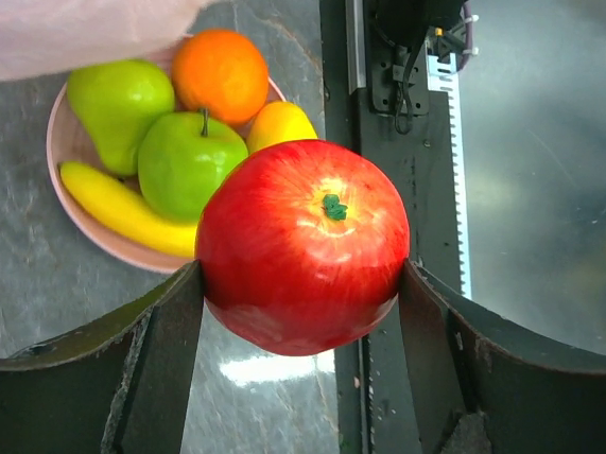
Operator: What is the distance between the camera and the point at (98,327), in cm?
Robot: The point at (98,327) has a depth from the camera of 8.9 cm.
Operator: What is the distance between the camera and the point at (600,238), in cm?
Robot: The point at (600,238) has a depth from the camera of 52.9 cm.
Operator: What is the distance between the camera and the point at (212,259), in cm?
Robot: The point at (212,259) has a depth from the camera of 13.4 cm.
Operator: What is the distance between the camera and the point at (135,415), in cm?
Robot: The point at (135,415) has a depth from the camera of 8.2 cm.
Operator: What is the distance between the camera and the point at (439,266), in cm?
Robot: The point at (439,266) has a depth from the camera of 44.1 cm.
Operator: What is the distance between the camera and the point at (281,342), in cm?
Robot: The point at (281,342) has a depth from the camera of 13.4 cm.
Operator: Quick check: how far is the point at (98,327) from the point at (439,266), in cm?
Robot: The distance of the point at (98,327) from the point at (439,266) is about 40.0 cm.
